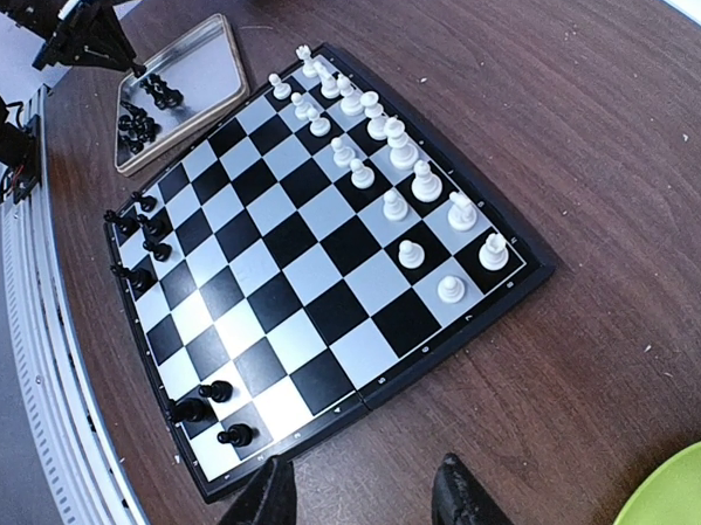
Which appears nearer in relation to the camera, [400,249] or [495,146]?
[400,249]

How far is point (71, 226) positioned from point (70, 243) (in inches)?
0.96

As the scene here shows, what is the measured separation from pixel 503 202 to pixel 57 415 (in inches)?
17.92

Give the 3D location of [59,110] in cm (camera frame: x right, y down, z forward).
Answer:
(-49.0, -25.4, 50.9)

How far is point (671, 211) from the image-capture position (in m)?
0.216

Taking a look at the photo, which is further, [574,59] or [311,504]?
[574,59]

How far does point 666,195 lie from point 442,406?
21.8cm

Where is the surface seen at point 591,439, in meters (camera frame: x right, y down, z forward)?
(0.146, 0.108, 0.195)

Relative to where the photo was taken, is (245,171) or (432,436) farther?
(245,171)

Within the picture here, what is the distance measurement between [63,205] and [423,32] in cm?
46.3

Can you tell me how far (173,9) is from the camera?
1.595ft

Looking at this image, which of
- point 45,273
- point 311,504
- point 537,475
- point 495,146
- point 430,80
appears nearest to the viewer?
point 537,475

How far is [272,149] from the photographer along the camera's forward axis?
1.001ft

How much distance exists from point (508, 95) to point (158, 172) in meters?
0.317

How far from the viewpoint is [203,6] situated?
1.505 ft

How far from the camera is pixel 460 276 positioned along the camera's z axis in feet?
0.763

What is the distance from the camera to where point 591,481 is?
18.6 centimetres

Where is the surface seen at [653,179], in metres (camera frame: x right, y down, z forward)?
(0.220, -0.060, 0.226)

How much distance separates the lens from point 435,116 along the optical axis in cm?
29.1

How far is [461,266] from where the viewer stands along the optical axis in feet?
0.769

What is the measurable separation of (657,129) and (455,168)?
176mm

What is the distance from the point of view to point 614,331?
20.9 cm

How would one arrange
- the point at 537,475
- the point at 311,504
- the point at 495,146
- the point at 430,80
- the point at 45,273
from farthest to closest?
the point at 45,273 > the point at 430,80 > the point at 495,146 > the point at 311,504 > the point at 537,475
